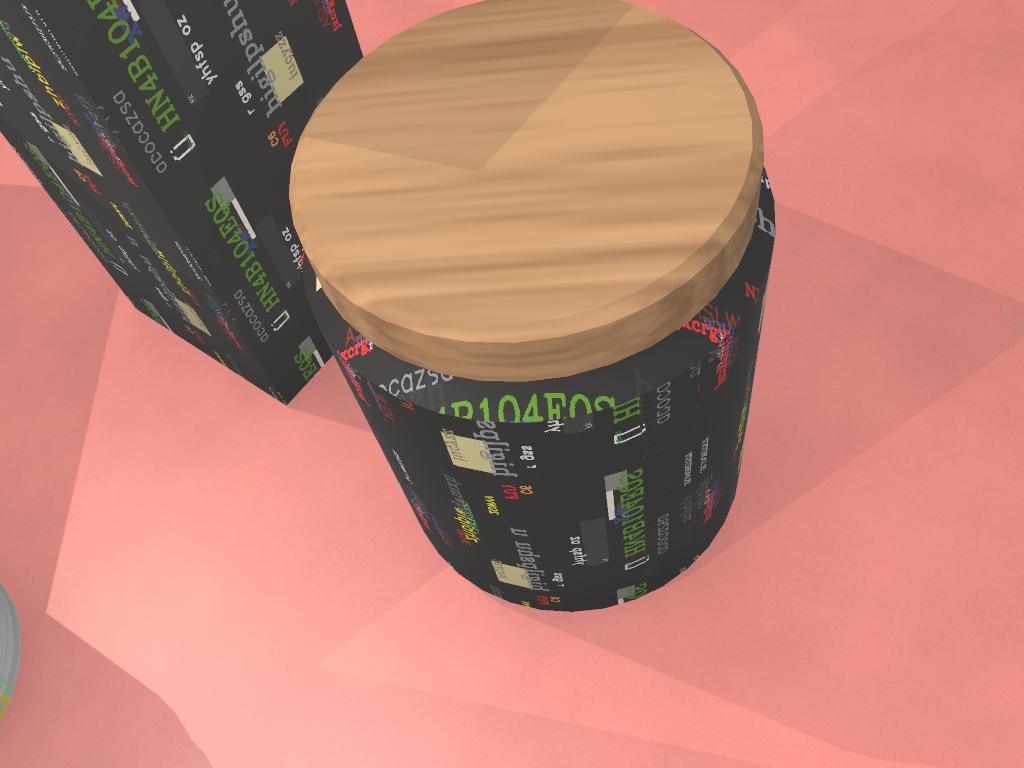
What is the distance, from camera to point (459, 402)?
6.31 inches

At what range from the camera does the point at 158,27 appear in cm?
19.3

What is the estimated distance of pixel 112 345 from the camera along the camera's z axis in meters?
0.309

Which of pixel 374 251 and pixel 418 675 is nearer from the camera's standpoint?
pixel 374 251

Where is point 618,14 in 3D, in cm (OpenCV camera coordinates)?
(2.0, -6.8, 17.9)

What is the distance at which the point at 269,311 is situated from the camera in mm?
261

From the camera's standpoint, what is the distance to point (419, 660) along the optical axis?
0.792 feet

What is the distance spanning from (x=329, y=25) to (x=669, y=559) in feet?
0.492

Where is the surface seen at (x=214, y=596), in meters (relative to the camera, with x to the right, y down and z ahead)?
(-0.079, 0.057, 0.258)

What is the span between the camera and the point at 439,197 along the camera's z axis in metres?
0.161

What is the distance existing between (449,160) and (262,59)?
0.260 feet

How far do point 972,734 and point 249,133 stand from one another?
0.702 feet

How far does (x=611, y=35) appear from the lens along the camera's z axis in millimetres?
176

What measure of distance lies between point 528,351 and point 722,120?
0.053m

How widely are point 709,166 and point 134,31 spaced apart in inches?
4.56

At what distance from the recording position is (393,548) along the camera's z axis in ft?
0.848

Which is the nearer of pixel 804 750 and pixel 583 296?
pixel 583 296

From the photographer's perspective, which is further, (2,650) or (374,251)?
(2,650)

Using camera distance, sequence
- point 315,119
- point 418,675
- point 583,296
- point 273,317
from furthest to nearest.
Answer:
point 273,317
point 418,675
point 315,119
point 583,296

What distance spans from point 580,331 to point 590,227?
0.019 meters

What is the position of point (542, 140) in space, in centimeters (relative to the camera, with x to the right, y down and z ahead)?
(0.5, -4.1, 16.4)

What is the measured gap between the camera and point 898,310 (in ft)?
0.911

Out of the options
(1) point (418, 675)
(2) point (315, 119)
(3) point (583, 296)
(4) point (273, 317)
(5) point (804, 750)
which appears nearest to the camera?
(3) point (583, 296)
